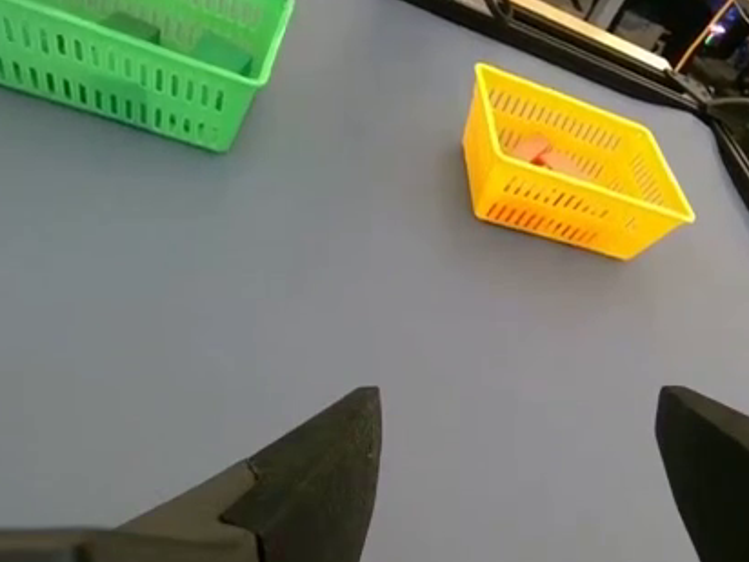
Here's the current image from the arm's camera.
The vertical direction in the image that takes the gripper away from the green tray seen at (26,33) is down.
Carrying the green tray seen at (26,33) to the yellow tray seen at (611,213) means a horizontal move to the right in the frame.
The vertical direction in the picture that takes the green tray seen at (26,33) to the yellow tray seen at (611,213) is down.
